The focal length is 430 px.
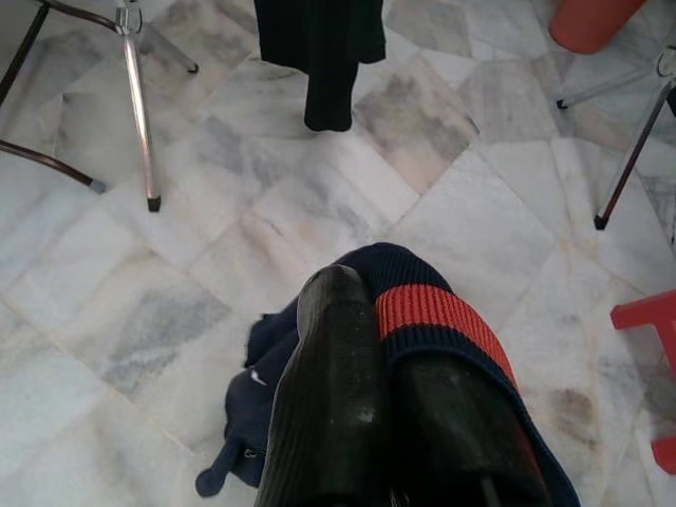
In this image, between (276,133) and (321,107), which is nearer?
(321,107)

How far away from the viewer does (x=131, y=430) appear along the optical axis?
2.441 feet

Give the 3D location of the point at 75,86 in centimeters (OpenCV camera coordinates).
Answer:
(-65.8, -41.0, 104.3)

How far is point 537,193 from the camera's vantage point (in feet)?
3.505

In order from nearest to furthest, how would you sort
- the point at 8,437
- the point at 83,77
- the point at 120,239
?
the point at 8,437 < the point at 120,239 < the point at 83,77

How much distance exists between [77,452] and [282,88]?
91.9 centimetres

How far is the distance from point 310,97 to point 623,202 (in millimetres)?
848

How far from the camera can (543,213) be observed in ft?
3.423

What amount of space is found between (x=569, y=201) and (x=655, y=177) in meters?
0.286

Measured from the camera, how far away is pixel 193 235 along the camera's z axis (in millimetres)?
908

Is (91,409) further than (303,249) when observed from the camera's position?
No

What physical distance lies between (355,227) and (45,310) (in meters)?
0.637

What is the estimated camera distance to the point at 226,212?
0.939 metres

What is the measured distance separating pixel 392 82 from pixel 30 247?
37.52 inches

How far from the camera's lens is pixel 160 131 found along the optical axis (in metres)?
1.013

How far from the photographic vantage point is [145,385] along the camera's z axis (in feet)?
2.547

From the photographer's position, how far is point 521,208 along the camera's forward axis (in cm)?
104.3

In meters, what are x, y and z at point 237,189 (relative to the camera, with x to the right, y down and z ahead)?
(-0.239, -0.143, 0.968)

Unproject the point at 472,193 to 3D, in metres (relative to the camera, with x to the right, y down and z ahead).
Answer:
(0.318, -0.143, 1.043)

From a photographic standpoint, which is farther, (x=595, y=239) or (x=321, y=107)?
(x=595, y=239)

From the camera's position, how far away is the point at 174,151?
99.3 centimetres

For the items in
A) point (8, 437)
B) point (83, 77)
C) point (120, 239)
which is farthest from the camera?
point (83, 77)

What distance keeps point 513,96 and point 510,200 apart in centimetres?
36.0
